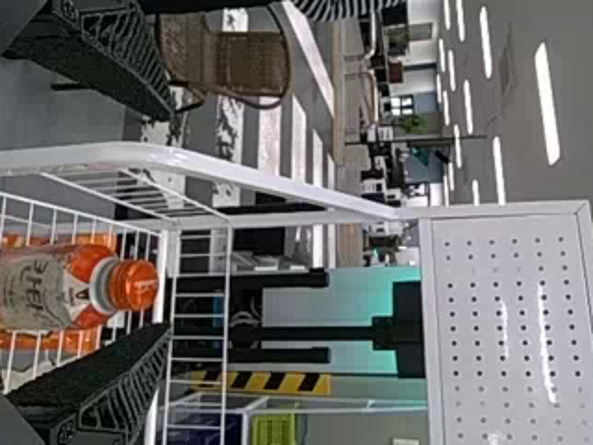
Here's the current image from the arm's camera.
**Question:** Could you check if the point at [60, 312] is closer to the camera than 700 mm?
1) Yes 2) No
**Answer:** 1

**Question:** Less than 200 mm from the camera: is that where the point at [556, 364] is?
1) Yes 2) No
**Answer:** 2

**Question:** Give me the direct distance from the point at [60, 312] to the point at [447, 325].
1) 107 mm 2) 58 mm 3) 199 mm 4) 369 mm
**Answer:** 4

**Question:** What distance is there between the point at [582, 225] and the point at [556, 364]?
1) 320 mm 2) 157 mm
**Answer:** 2

